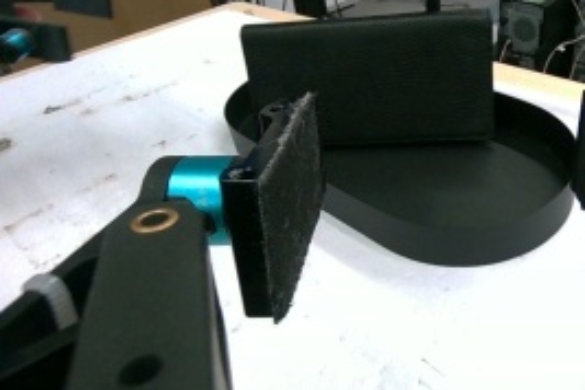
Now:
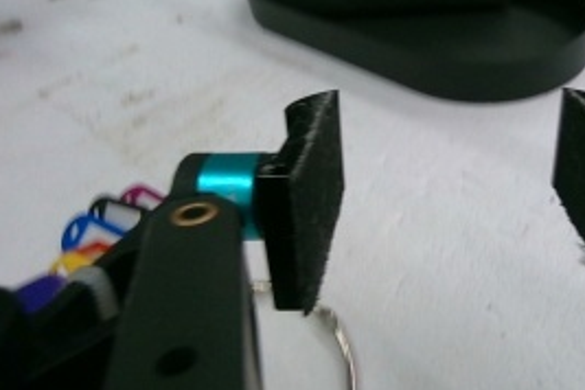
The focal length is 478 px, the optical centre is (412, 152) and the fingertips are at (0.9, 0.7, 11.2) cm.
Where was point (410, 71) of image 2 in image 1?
[378, 227]
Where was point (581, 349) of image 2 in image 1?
out of view
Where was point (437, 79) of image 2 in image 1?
[405, 240]
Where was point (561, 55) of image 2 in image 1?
[543, 213]
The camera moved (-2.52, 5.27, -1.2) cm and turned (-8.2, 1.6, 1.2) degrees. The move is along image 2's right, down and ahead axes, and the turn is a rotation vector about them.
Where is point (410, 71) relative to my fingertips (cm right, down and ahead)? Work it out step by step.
In image 1: (378, 227)
Lens distortion: small
Corrected for the turn = (378, 227) rotated by (8.2, -1.6, -1.2) degrees = (366, 159)
Parallax in y = 159 - 71 = 88 px
Pixels from centre = 159 - 152 = 7 px
Depth = (focal length · move down - pixels from centre · move ahead) / parallax = (478 · 5.27 - 7 · (-1.2)) / 88 = (2519.06 - (-8.4)) / 88 = 2527.46 / 88 = 28.7 cm
Right of the camera = (x - centre x) · depth / focal length = (410 - 412) · 28.7 / 478 = -0.1 cm
Down from the camera = (y - centre y) · depth / focal length = (71 - 152) · 28.7 / 478 = -4.9 cm
Offset = (right, down, depth) - fingertips = (-0.1, -4.9, 28.7) - (0.9, 0.7, 11.2) = (-1.0, -5.6, 17.5) cm
Would the fingertips close on that exact spot? no
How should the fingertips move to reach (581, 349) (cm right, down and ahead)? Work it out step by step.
In image 1: out of view, so can't triangulate
Depth ≈ 17.4 cm
Right of the camera = (x - centre x) · depth / focal length = (581 - 412) · 17.4 / 478 = 6.2 cm
Down from the camera = (y - centre y) · depth / focal length = (349 - 152) · 17.4 / 478 = 7.2 cm
Offset = (right, down, depth) - fingertips = (6.2, 7.2, 17.4) - (0.9, 0.7, 11.2) = (5.3, 6.5, 6.2) cm
Would the fingertips close on that exact spot? no
